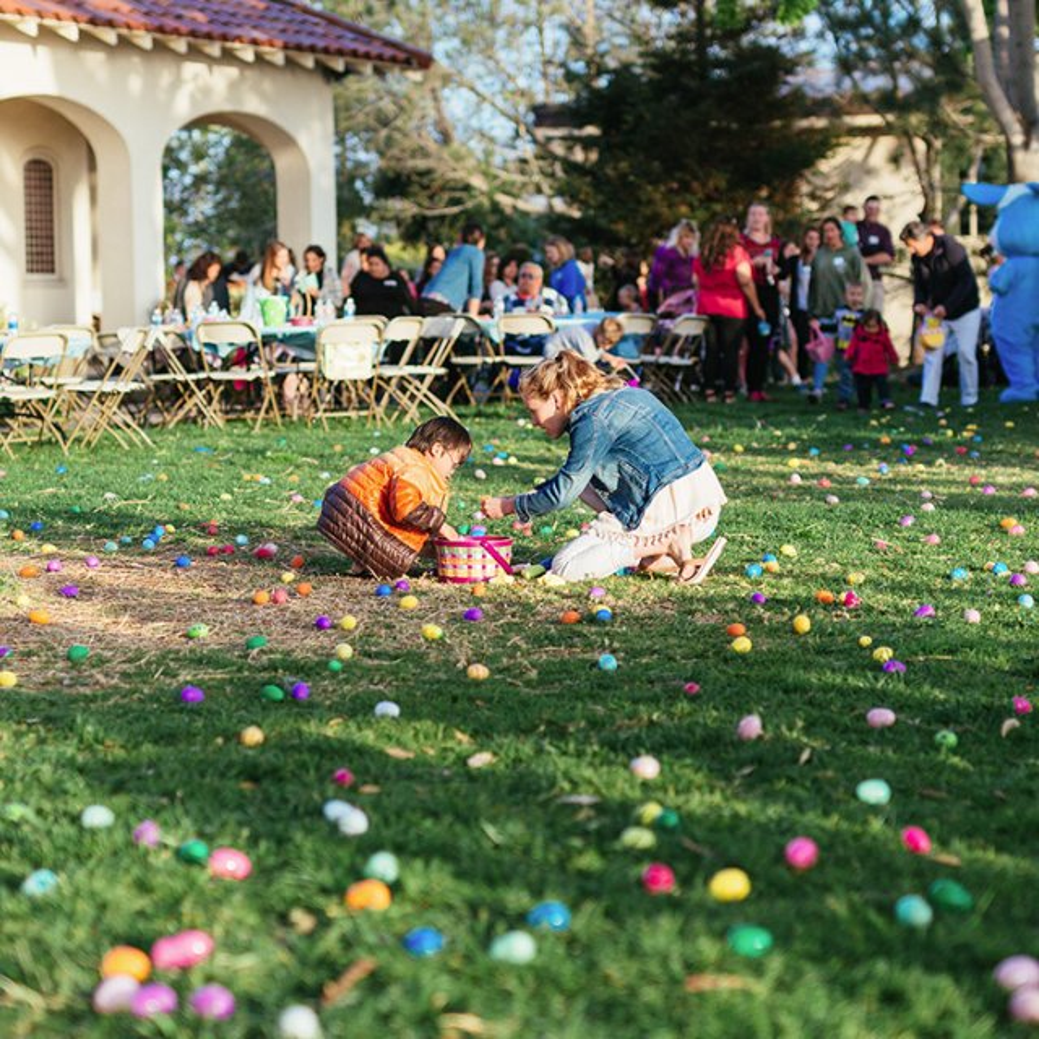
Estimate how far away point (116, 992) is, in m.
2.583
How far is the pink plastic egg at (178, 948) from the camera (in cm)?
272.7
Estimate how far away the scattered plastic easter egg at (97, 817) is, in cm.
343.6
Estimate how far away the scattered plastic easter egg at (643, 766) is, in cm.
375.6
